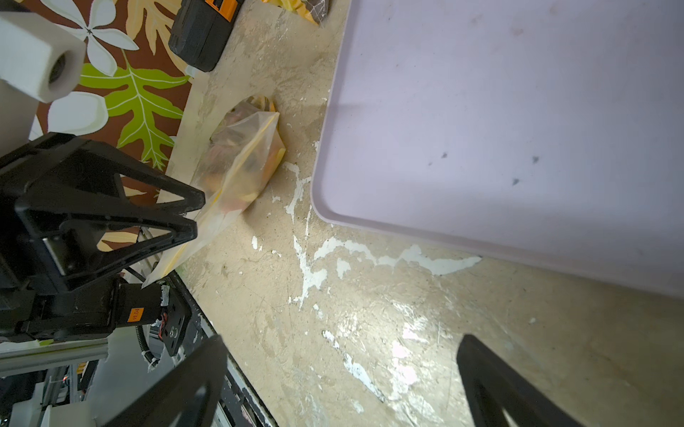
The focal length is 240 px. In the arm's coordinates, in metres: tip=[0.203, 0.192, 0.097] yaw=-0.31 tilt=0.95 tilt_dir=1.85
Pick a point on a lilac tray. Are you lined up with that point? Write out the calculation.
Lilac tray: pixel (502, 138)
Going straight down, the gripper lands at: (422, 325)
Offset right in the image ≈ 0.062 m
Offset up in the image ≈ 0.106 m
Image right, in the arm's axes = (cos(yaw), sin(yaw)) = (cos(-0.31), sin(-0.31)) = (0.952, -0.305)
Image up, in the arm's axes = (-sin(yaw), cos(yaw)) = (0.305, 0.952)
Move = offset right × image right + offset up × image up = 0.062 × (0.952, -0.305) + 0.106 × (0.305, 0.952) = (0.091, 0.082) m
Goal = tip + move = (0.203, 0.192) + (0.091, 0.082) = (0.294, 0.274) m
Length of the move = √(0.091² + 0.082²) = 0.122 m
Lined up (within 0.02 m)? 0.122 ≥ 0.02, so no
